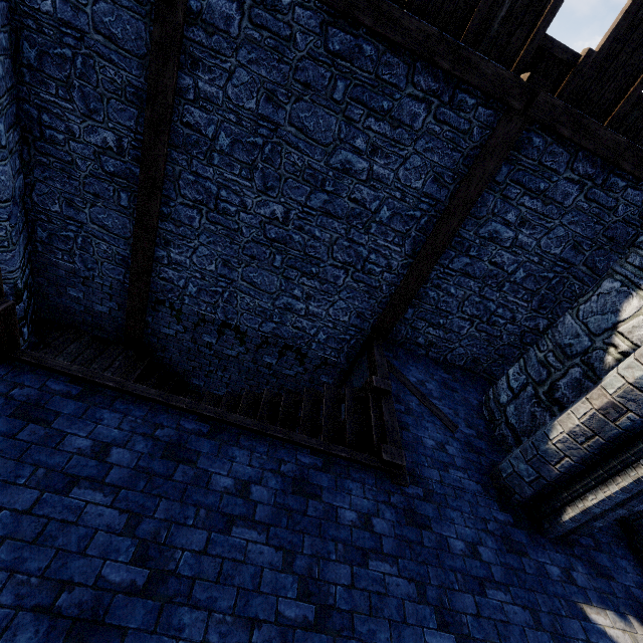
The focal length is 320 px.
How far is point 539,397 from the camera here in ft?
18.1

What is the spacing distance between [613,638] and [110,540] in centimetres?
574

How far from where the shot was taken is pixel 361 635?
2.92m

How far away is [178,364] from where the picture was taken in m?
8.05

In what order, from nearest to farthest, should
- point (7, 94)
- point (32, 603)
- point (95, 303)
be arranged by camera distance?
point (32, 603)
point (7, 94)
point (95, 303)

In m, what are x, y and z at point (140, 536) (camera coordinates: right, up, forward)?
(-1.61, -1.91, 2.86)

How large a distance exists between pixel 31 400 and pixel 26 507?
3.80 feet

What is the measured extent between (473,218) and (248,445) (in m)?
5.32

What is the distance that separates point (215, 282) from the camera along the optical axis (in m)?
6.77

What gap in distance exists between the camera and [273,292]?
6836 millimetres

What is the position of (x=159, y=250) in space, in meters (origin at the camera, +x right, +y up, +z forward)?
(-3.25, 1.42, 6.45)

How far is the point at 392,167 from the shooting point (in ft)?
17.8

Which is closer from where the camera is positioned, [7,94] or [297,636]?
[297,636]

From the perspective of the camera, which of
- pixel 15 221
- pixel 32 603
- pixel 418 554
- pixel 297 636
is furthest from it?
pixel 15 221

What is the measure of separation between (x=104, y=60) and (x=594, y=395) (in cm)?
837

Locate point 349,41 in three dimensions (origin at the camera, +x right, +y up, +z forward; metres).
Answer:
(0.40, 4.00, 4.60)

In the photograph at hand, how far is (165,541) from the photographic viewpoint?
2.90 meters

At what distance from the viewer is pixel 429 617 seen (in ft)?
10.7

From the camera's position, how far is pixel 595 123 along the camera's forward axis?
192 inches

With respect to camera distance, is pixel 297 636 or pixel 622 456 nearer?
pixel 297 636

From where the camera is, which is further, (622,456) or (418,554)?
(622,456)

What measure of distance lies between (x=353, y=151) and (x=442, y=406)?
490 centimetres

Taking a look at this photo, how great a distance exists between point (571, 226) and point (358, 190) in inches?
154
